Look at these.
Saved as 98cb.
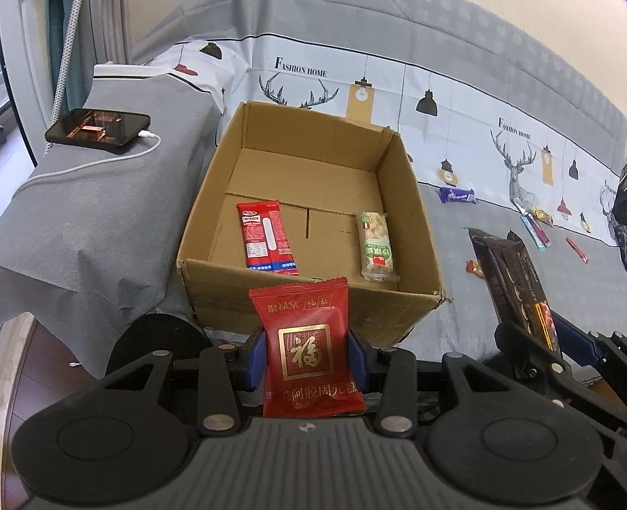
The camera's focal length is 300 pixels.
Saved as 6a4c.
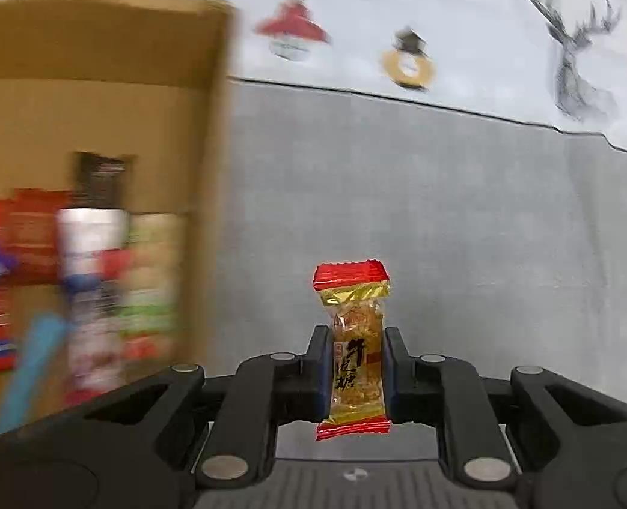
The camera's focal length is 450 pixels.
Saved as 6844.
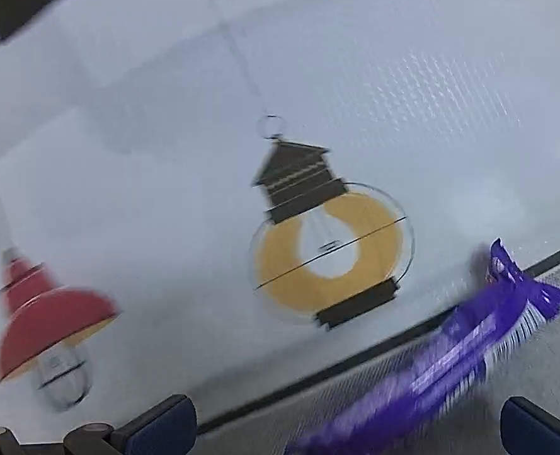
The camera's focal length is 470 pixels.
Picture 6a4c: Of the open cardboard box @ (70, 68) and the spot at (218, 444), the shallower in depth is the spot at (218, 444).
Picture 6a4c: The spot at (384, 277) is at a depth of 15.4 centimeters.
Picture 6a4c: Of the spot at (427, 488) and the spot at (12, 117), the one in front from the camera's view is the spot at (427, 488).
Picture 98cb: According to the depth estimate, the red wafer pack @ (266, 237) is 41.4 centimeters from the camera.
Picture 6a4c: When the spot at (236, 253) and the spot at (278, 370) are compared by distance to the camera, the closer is the spot at (278, 370).
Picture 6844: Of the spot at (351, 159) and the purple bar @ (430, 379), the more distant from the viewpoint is the spot at (351, 159).
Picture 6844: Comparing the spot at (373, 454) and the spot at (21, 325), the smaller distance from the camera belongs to the spot at (373, 454).
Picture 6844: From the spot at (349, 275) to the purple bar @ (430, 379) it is 5.4 centimeters.
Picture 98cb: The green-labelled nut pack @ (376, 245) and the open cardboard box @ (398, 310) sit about 12.7 centimeters from each other.
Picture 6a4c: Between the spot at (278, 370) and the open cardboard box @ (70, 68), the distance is 38.3 centimeters.
